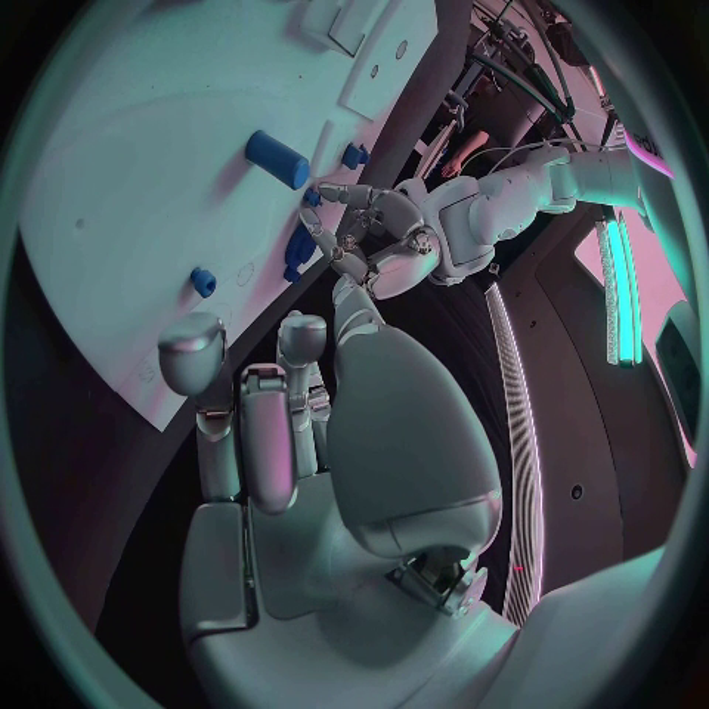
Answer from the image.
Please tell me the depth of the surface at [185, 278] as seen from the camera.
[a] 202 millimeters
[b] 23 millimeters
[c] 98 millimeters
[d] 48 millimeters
[c]
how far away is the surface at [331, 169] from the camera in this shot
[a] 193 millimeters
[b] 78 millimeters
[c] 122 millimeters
[a]
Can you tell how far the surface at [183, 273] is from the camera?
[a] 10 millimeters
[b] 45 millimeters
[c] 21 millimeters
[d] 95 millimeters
[d]
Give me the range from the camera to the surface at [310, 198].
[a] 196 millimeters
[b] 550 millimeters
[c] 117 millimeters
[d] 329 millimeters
[a]
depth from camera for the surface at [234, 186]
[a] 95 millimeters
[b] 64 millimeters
[a]
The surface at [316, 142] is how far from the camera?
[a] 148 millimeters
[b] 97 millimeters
[a]
